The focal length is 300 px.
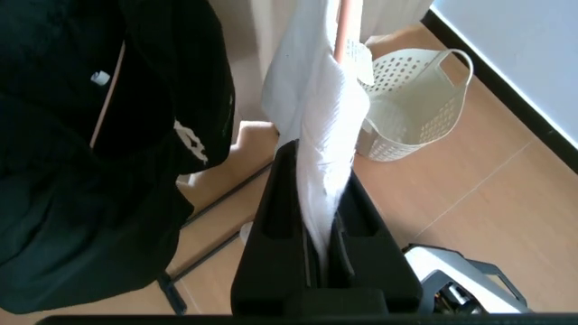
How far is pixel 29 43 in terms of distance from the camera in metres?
0.241

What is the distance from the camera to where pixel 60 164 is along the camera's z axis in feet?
0.810

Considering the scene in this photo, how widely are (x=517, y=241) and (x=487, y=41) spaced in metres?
0.859

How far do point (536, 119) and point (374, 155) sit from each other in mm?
742

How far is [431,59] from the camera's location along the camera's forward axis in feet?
3.588

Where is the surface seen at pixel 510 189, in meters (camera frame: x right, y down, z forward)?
(0.959, 0.110, 1.241)

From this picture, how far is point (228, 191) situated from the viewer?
1.263 m

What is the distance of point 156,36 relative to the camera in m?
0.360

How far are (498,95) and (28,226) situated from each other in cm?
167.9

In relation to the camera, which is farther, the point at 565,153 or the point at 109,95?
the point at 565,153

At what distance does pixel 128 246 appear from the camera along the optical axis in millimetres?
326

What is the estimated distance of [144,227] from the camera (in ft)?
1.133

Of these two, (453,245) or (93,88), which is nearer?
(93,88)

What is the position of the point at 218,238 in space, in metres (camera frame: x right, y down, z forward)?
(-0.282, 0.313, 1.215)

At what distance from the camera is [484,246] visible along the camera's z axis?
1.173 metres

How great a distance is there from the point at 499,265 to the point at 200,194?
1248 mm

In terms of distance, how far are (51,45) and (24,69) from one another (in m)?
0.036

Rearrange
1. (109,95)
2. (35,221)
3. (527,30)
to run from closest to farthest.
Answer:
(35,221) → (109,95) → (527,30)

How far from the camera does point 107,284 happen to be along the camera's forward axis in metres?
0.336

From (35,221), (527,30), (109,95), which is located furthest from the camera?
(527,30)

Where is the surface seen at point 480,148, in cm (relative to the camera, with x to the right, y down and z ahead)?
(87.2, -6.6, 130.3)

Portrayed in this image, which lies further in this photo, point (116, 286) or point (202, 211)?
point (202, 211)

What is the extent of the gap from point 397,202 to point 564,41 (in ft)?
2.687
